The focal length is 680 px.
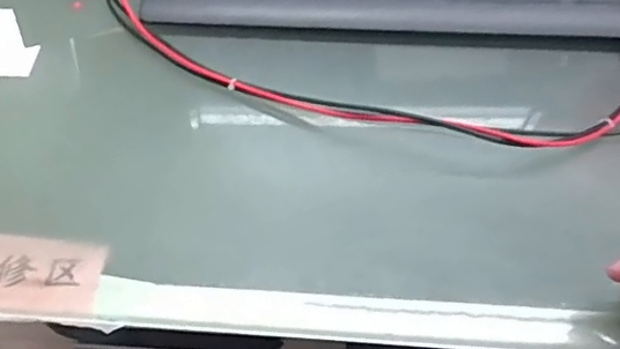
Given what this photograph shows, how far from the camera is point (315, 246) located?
511 millimetres

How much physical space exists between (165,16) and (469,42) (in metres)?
0.255

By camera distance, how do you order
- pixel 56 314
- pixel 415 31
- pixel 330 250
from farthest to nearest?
pixel 415 31 > pixel 330 250 > pixel 56 314

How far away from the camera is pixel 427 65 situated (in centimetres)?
59.8

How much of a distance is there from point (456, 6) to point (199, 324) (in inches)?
13.52

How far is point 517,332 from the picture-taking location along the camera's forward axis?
0.420m

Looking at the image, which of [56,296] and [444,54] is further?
[444,54]

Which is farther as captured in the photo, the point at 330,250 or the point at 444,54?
the point at 444,54

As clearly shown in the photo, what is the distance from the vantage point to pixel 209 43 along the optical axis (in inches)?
24.24

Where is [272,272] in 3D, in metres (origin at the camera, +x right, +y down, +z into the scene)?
(-0.029, 0.075, 0.520)

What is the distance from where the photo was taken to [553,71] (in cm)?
58.4

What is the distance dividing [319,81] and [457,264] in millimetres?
210

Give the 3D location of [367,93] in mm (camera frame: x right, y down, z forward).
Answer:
(47, -69, 618)

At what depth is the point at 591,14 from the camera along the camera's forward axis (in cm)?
59.2

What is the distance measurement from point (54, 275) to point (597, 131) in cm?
39.2

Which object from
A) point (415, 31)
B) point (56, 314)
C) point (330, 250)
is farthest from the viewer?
point (415, 31)

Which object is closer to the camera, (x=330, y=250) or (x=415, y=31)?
(x=330, y=250)

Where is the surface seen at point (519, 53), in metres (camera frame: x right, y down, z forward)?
(0.161, -0.093, 0.587)

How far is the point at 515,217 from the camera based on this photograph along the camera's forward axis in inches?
19.99

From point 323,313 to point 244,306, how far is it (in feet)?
0.173

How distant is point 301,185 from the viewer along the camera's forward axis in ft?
1.663

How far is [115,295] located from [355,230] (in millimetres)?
181

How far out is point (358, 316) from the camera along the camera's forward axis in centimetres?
42.4
